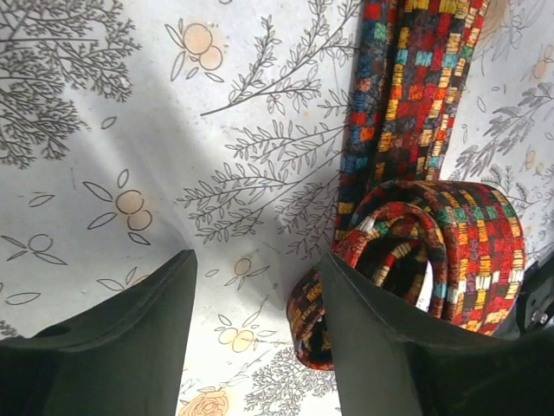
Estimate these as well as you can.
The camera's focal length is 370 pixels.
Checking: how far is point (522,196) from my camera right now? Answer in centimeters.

The camera is 27.8 centimeters from point (522,196).

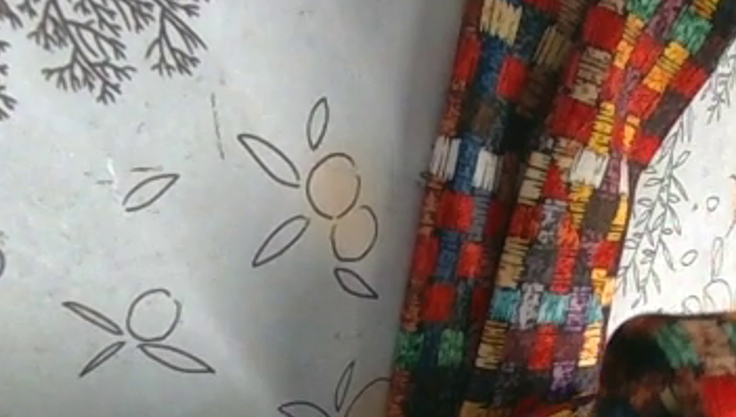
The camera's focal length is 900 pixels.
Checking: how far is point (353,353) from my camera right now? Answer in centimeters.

The camera is 13.5 centimeters from point (353,353).

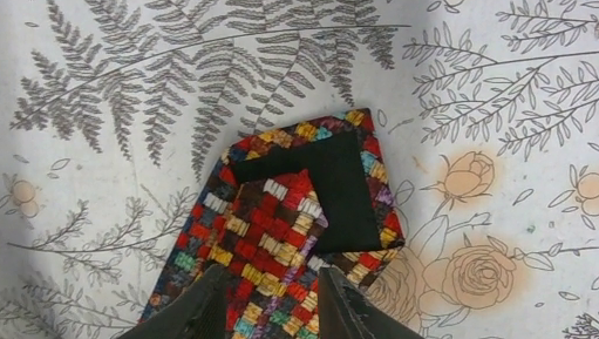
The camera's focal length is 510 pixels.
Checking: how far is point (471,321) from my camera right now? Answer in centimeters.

The camera is 20.1 centimeters from point (471,321).

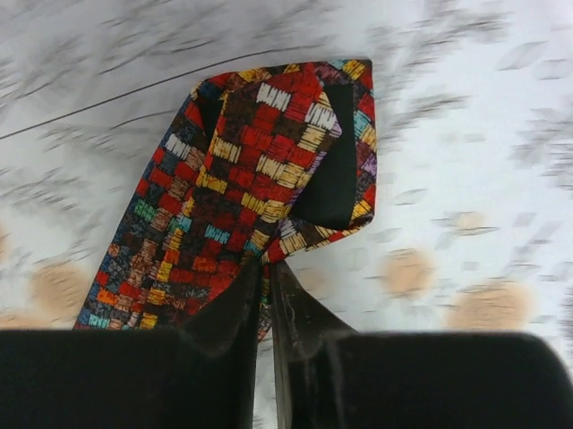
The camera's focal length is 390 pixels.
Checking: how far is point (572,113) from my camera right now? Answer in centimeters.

The camera is 13.0 centimeters from point (572,113).

